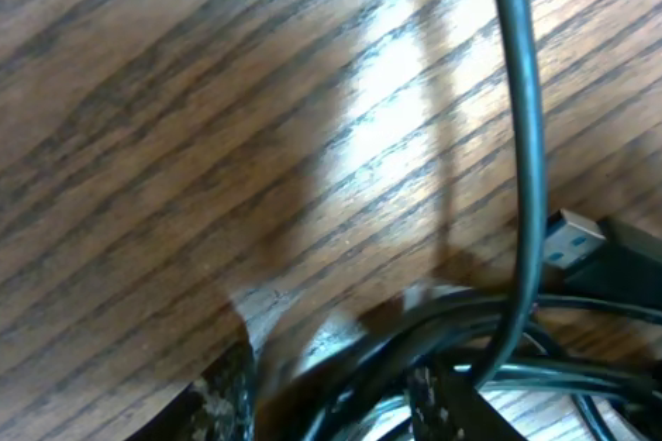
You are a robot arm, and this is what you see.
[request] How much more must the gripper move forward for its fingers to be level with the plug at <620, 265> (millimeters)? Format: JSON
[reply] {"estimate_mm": 10}
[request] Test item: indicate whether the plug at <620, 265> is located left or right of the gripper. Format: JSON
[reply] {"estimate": "right"}
